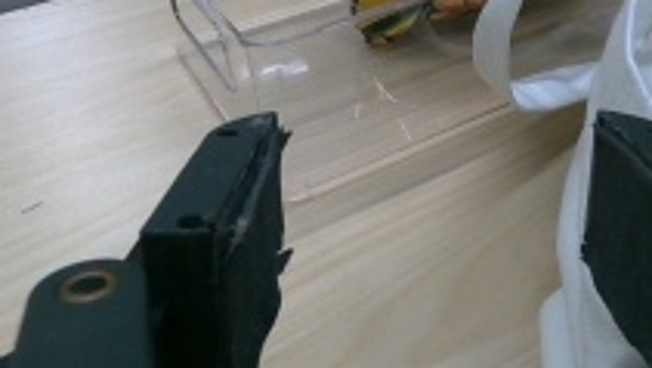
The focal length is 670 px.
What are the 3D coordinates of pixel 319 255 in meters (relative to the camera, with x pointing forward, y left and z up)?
(0.271, 0.002, -0.028)

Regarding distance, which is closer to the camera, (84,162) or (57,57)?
(84,162)

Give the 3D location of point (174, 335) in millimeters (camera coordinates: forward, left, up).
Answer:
(76, 16, -16)

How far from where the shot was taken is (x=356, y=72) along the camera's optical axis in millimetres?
362

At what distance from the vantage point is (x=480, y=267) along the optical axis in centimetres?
26.0

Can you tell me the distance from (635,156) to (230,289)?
5.4cm

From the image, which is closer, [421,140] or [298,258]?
[298,258]

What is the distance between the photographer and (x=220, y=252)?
7.4cm

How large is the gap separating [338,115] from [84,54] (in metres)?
0.16

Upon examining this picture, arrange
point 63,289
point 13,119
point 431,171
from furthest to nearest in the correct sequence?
point 13,119 > point 431,171 > point 63,289

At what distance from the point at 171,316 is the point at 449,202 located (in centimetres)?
22.2

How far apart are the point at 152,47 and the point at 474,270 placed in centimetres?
24.0

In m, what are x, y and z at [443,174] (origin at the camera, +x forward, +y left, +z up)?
(0.299, -0.053, 0.004)

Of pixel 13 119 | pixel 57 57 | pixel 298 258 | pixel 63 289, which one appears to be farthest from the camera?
pixel 57 57

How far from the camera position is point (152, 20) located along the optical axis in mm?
425

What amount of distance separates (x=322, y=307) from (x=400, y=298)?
29mm

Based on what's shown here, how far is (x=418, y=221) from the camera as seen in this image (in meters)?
0.28

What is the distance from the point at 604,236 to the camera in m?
0.10

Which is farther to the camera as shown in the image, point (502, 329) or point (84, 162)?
point (84, 162)

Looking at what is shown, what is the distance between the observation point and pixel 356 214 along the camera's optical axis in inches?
11.24

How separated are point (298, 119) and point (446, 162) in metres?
0.08

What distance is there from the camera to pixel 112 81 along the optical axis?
14.69 inches

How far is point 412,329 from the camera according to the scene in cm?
24.2
